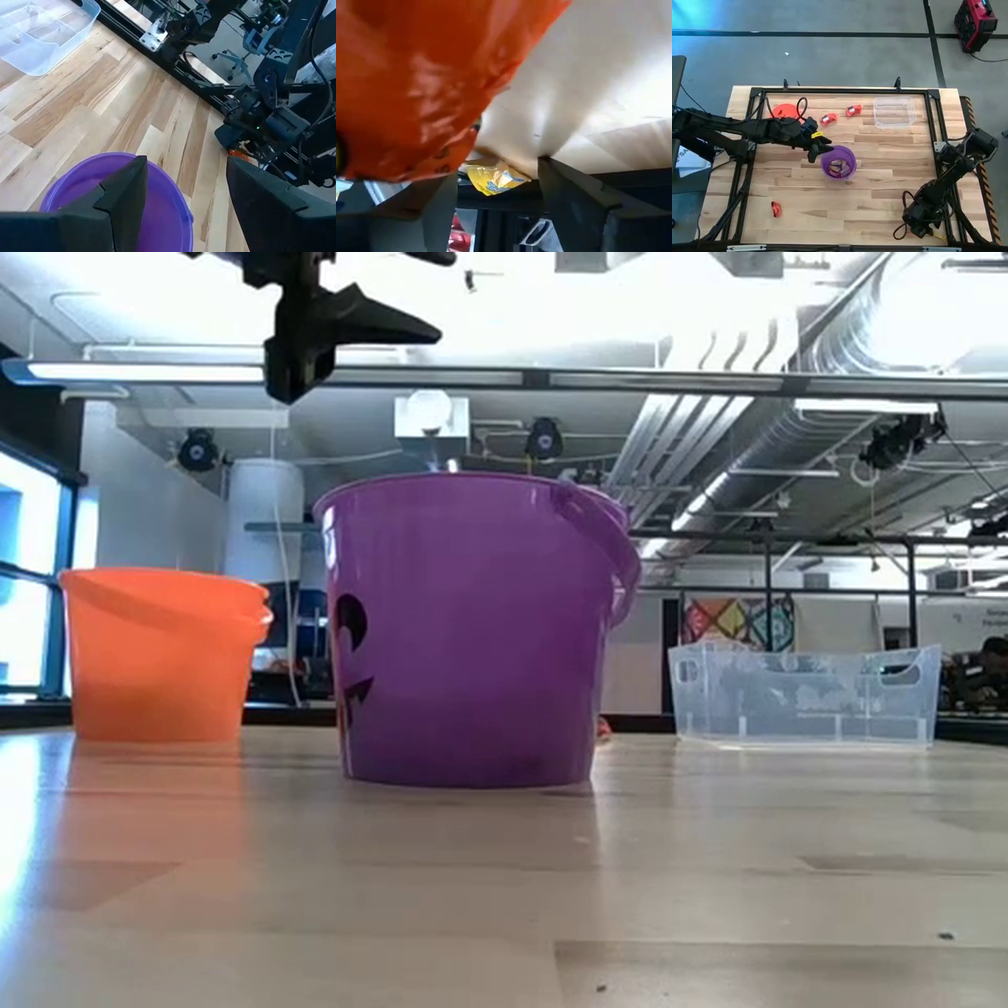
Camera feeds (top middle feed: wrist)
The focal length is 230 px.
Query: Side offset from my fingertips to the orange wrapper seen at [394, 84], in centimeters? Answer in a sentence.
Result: The sideways correction needed to align the end effector with the orange wrapper seen at [394, 84] is 2.6 cm to the left.
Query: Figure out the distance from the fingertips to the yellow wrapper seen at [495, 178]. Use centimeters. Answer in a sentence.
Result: The distance from the fingertips to the yellow wrapper seen at [495, 178] is 1.0 cm.
